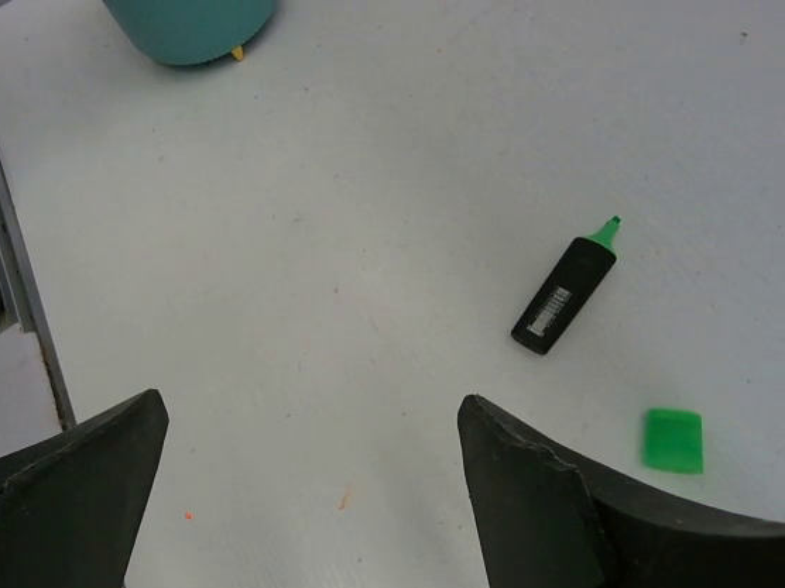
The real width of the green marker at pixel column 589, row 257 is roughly 2.6 cm.
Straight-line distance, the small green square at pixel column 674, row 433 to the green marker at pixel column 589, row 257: 10.9 cm.
